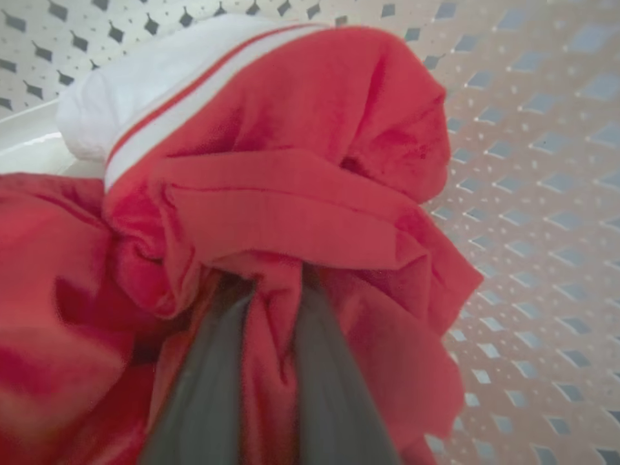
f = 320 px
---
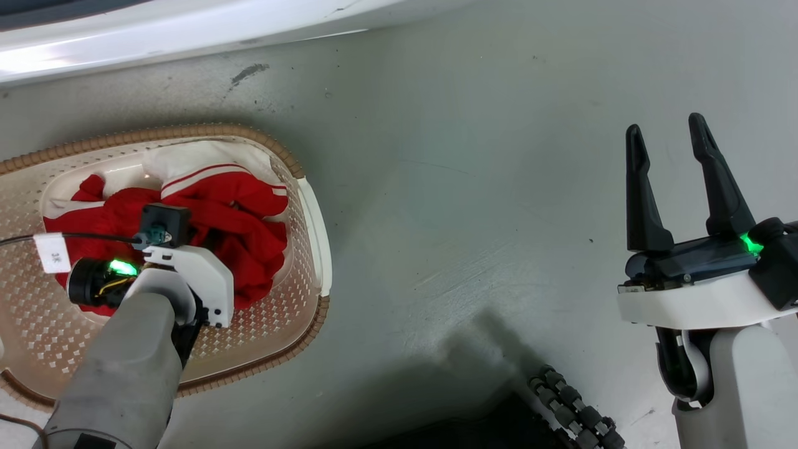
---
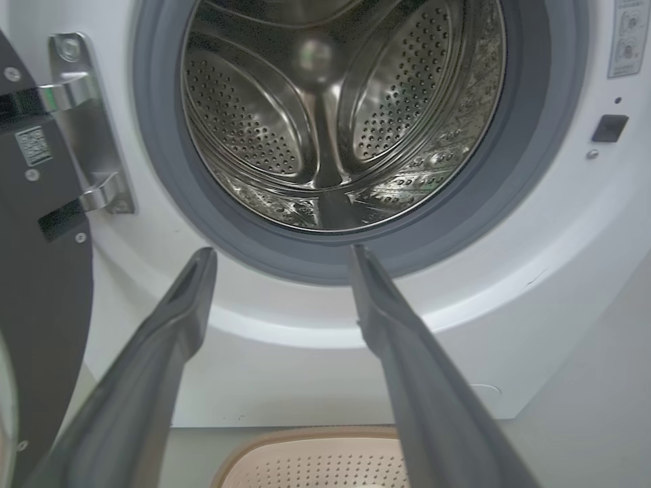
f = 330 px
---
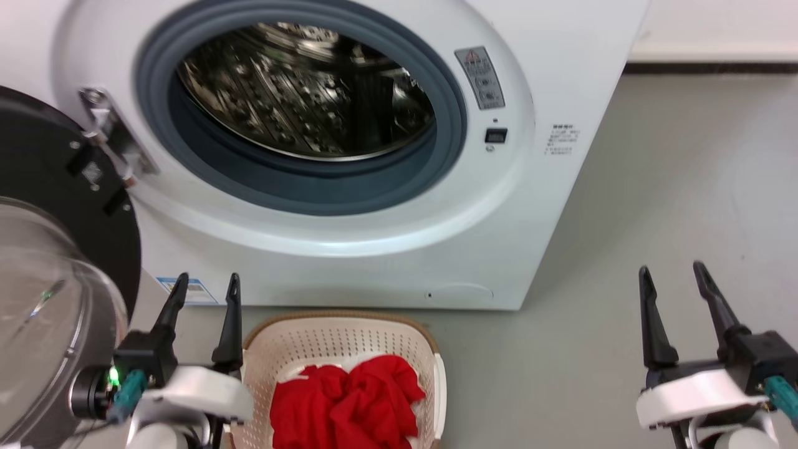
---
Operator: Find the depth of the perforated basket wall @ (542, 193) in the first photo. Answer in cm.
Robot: 12.1 cm
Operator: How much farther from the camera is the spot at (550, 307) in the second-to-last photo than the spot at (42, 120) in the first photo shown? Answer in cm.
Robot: 26.4 cm
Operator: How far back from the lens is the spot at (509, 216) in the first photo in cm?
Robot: 13.6 cm
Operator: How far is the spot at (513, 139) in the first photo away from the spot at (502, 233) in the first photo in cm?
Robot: 4.1 cm
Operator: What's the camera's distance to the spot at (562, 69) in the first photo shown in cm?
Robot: 9.5 cm
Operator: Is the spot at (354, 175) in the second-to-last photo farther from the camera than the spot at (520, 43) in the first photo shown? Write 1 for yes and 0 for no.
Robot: 1
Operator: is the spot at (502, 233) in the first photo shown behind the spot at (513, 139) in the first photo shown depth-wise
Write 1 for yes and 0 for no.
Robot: 1
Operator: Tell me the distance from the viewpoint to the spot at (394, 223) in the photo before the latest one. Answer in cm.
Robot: 41.1 cm
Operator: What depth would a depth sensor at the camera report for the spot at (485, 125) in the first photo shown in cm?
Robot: 12.5 cm
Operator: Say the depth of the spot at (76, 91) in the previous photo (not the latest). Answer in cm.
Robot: 20.7 cm
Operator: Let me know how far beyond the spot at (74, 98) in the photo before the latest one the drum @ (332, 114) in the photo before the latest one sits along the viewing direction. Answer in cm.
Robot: 42.6 cm
